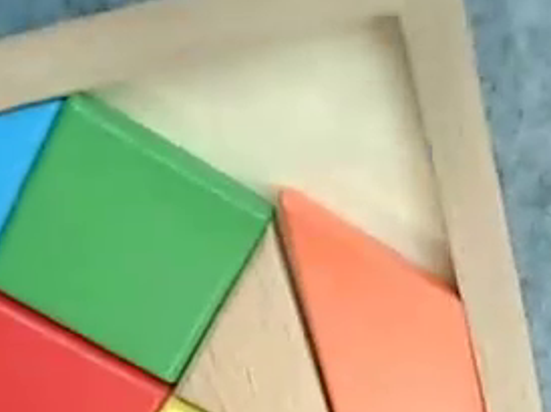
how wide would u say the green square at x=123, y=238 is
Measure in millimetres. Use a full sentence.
Measured across, the green square at x=123, y=238 comes to 36 millimetres.
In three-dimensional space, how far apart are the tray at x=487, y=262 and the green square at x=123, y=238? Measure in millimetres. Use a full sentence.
Going straight from the tray at x=487, y=262 to the green square at x=123, y=238 covers 59 millimetres.
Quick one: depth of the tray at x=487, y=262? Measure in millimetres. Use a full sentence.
The tray at x=487, y=262 has a depth from the camera of 149 millimetres.
